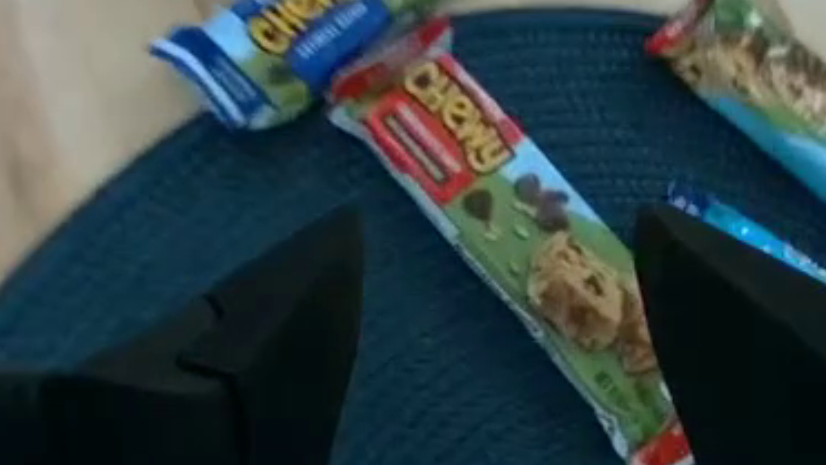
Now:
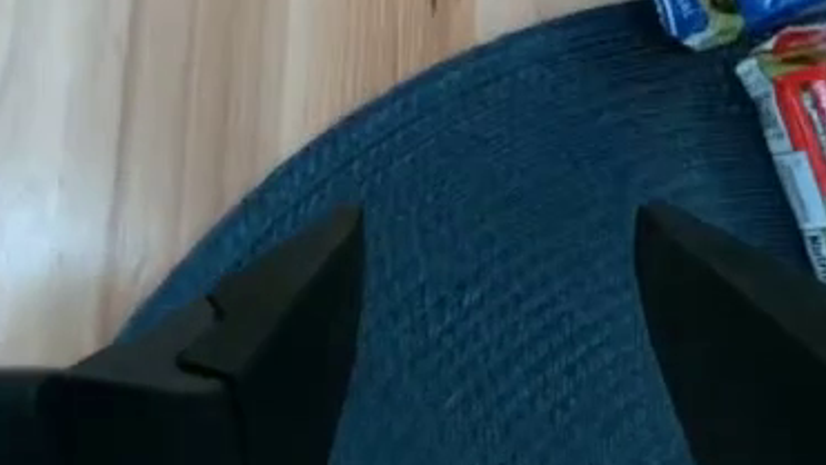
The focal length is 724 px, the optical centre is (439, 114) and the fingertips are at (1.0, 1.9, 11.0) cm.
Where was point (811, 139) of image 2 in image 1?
[411, 160]
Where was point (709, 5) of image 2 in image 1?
[267, 83]
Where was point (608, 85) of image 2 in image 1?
[229, 193]
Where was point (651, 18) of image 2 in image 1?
[214, 120]
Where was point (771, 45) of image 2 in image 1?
[336, 94]
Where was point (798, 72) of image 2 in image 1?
[379, 104]
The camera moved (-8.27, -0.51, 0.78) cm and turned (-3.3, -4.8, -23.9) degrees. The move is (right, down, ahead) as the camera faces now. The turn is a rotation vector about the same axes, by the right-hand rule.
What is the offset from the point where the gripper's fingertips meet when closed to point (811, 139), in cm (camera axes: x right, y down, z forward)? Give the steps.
In image 1: (411, 160)
Lens distortion: small
Without the rotation = (411, 160) rotated by (3.3, 4.8, 23.9) degrees = (462, 117)
Shift in x = 462 - 811 = -349 px
Pixels from centre = 462 - 439 = 23 px
Depth = (focal length * move right - pixels from centre * move ahead) / shift = (724 * (-8.27) - 23 * 0.78) / (-349) = (-5987.48 - 17.94) / (-349) = -6005.42 / (-349) = 17.2 cm
Right of the camera = (x - centre x) * depth / focal length = (811 - 439) * 17.2 / 724 = 8.8 cm
Down from the camera = (y - centre y) * depth / focal length = (139 - 114) * 17.2 / 724 = 0.6 cm
Offset = (right, down, depth) - fingertips = (8.8, 0.6, 17.2) - (1.0, 1.9, 11.0) = (7.8, -1.3, 6.2) cm
Would the fingertips close on that exact spot? no
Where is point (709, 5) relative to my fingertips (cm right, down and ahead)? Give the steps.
In image 1: (267, 83)
Lens distortion: small
Without the rotation = (267, 83) rotated by (3.3, 4.8, 23.9) degrees = (363, -11)
Shift in x = 363 - 709 = -346 px
Pixels from centre = 363 - 439 = -76 px
Depth = (focal length * move right - pixels from centre * move ahead) / shift = (724 * (-8.27) - (-76) * 0.78) / (-346) = (-5987.48 - (-59.28)) / (-346) = -5928.2 / (-346) = 17.1 cm
Right of the camera = (x - centre x) * depth / focal length = (709 - 439) * 17.1 / 724 = 6.4 cm
Down from the camera = (y - centre y) * depth / focal length = (5 - 114) * 17.1 / 724 = -2.6 cm
Offset = (right, down, depth) - fingertips = (6.4, -2.6, 17.1) - (1.0, 1.9, 11.0) = (5.4, -4.5, 6.1) cm
Would the fingertips close on that exact spot? no
